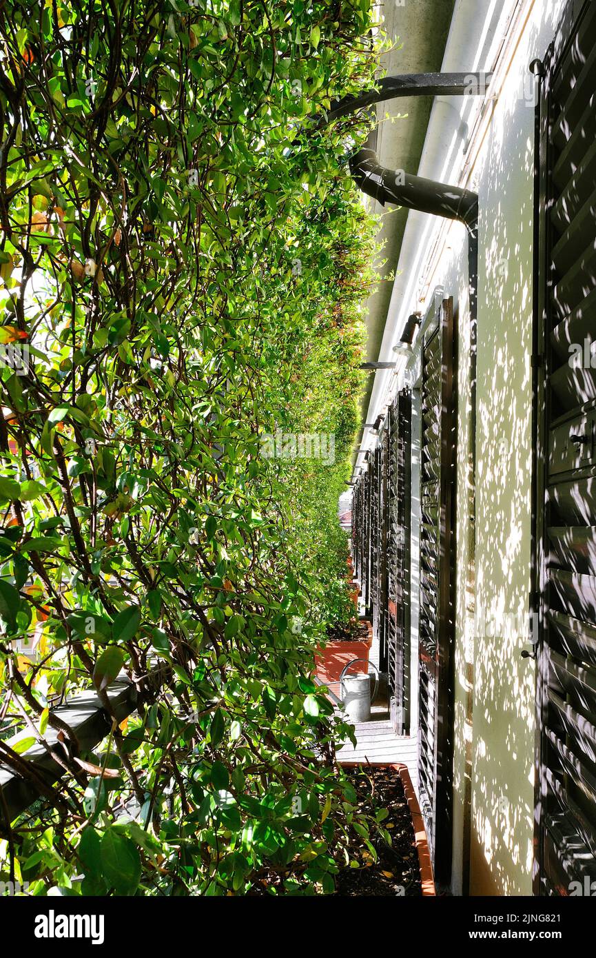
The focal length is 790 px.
Query: Depth of the surface at 2,328 from the viewer? (in cm) Return JSON.
Result: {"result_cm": 112}
Query: distance camera the louvered shutter seen at 437,586
(in cm) Return JSON.
Result: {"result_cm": 274}
Query: distance from camera to the metal watering can? (in cm) Return JSON.
Result: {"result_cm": 410}
Query: Distance from camera to the curved drainpipe elbow seen at 413,189 minus distance to the surface at 83,240: what is it? (in cm) Return JSON.
Result: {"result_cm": 136}
Query: which one is more distant the surface at 86,251 or the surface at 440,197
Return JSON.
Result: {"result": "surface at 440,197"}
Query: how far is it the louvered shutter seen at 437,586 to the metal watering can seen at 357,692
(in cm) Return JSON.
Result: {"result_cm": 154}
